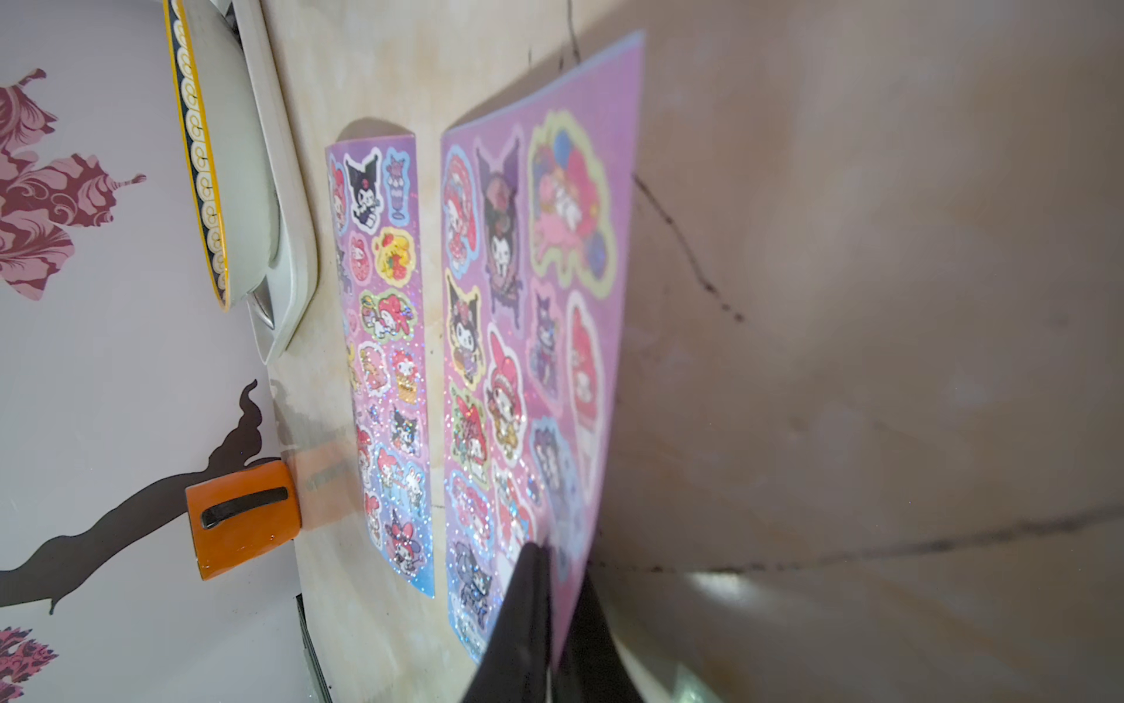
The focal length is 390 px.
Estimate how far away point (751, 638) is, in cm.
6.3
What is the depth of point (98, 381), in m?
0.410
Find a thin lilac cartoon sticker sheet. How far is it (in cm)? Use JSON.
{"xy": [372, 177], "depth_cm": 13.3}
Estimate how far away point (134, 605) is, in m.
0.467
